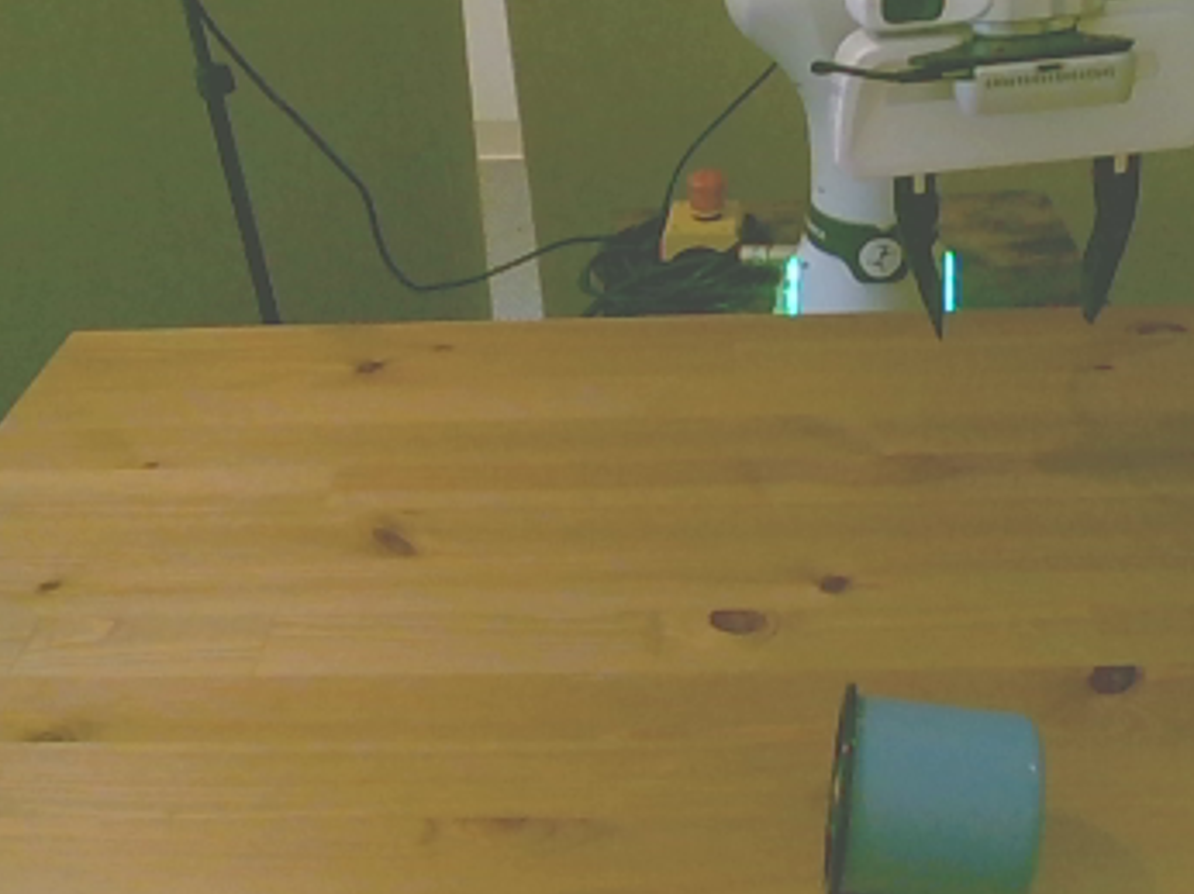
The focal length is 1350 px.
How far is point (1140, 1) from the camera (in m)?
0.69
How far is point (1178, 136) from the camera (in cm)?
70.9
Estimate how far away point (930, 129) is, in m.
0.71
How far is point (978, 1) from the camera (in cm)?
65.9
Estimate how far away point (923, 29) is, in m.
0.67
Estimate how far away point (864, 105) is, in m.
0.70
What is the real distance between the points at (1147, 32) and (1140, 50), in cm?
1.0
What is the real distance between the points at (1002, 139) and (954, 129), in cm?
2.6
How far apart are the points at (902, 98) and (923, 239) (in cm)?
8.1
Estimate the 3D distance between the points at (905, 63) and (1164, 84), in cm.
13.5
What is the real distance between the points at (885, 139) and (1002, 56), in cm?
7.2
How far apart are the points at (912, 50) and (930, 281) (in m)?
0.13
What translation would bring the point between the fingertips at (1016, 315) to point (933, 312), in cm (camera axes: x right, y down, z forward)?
-5.0, -0.1, -1.2
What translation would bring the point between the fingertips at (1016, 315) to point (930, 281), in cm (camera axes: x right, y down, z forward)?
-5.3, -1.8, -2.1
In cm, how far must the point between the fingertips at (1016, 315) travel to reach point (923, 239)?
7.8
